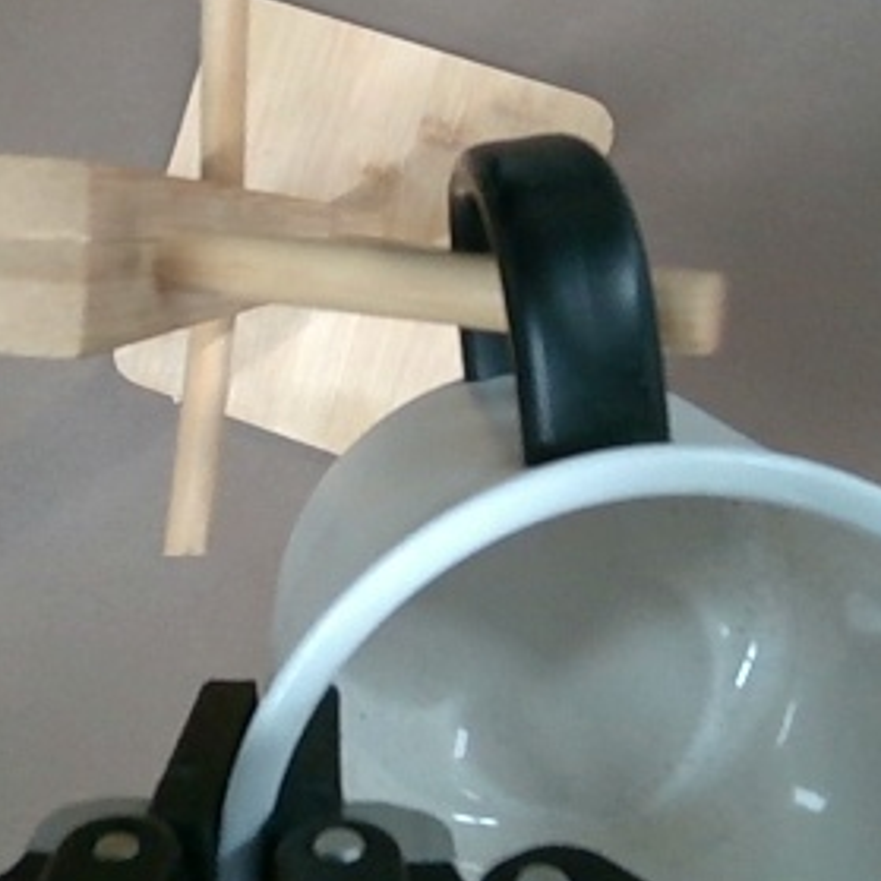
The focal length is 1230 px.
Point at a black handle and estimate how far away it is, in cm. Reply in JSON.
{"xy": [569, 295], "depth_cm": 13.0}
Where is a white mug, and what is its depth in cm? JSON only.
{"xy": [708, 794], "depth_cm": 18.8}
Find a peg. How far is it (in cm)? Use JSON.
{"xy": [405, 282], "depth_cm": 16.4}
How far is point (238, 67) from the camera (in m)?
0.258
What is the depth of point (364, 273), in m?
0.167
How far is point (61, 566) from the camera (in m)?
0.519
